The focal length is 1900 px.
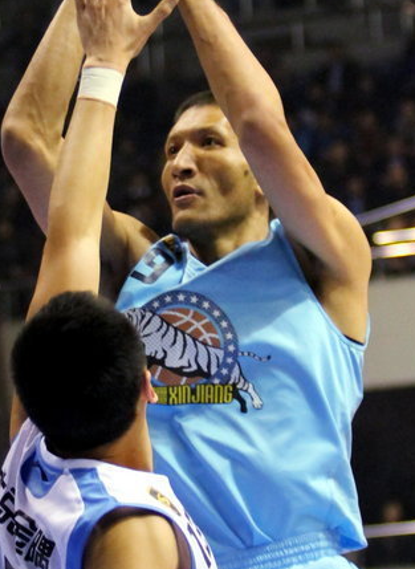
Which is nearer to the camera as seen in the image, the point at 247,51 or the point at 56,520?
the point at 56,520

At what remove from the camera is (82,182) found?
345 cm

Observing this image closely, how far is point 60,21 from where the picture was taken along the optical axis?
4.24 m

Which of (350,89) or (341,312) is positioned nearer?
(341,312)

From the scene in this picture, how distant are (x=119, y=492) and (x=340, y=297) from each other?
5.23 feet

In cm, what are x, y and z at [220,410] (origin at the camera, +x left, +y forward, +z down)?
(-3, 423, 28)

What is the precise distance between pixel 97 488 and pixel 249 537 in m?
1.36

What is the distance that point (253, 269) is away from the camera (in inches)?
171

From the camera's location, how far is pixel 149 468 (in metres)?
3.09

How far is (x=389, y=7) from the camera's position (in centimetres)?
2381

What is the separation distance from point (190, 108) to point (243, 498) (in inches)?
38.6

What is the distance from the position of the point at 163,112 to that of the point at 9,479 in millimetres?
20100

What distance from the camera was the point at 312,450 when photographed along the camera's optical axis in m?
4.22

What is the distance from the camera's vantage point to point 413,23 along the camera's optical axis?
23564 millimetres

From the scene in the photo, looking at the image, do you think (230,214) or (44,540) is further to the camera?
(230,214)

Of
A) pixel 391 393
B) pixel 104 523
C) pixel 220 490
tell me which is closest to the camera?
pixel 104 523

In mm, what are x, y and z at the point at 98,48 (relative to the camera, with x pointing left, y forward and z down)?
(215, 3777, -466)

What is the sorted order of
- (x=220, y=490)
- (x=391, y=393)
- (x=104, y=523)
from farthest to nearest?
(x=391, y=393) > (x=220, y=490) > (x=104, y=523)

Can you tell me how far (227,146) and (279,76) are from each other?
60.1ft

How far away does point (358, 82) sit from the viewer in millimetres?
22609

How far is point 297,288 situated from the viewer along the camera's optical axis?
14.2 feet

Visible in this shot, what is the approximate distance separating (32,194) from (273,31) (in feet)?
64.4

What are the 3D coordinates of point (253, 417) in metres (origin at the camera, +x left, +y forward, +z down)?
(-0.10, 4.22, 0.29)
